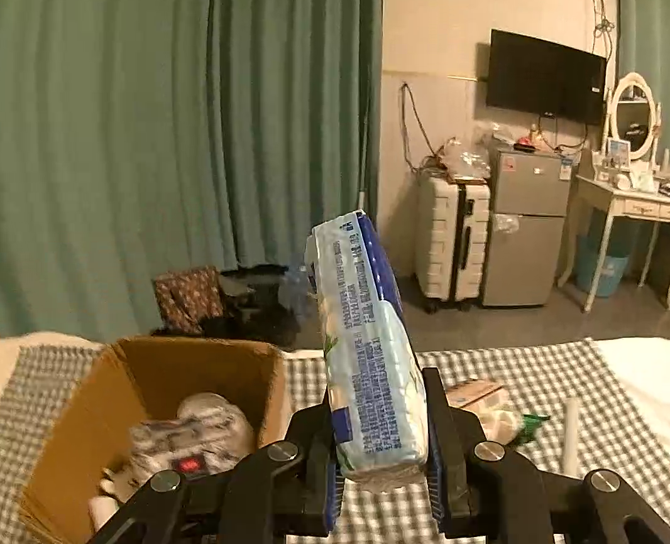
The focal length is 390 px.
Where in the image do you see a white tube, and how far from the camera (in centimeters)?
(572,435), 41.1 centimeters

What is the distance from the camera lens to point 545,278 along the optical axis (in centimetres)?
175.7

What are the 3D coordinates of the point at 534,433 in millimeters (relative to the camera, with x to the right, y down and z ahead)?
(253, 210, 419)

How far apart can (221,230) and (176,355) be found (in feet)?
5.92

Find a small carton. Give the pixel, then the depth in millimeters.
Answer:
[476,392], 449 millimeters

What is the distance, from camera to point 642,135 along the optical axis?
1634 millimetres

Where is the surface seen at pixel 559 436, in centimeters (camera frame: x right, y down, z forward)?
(29.4, 22.2, 41.9)

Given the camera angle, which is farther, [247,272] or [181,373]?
[247,272]

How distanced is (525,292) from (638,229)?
100.1cm

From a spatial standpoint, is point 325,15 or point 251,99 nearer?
point 325,15

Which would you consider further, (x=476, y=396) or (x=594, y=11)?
(x=594, y=11)

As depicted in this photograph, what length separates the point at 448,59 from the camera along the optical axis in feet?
5.64

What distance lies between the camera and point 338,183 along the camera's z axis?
2081mm

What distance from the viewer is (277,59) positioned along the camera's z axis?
1.82m

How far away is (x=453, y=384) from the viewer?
20.93 inches

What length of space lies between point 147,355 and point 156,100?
1371 mm

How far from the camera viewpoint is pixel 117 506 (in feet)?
1.01

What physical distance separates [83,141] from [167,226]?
720 millimetres

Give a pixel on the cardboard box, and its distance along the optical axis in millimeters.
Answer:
(82, 435), 322 millimeters

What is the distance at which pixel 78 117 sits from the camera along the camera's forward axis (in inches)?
35.53
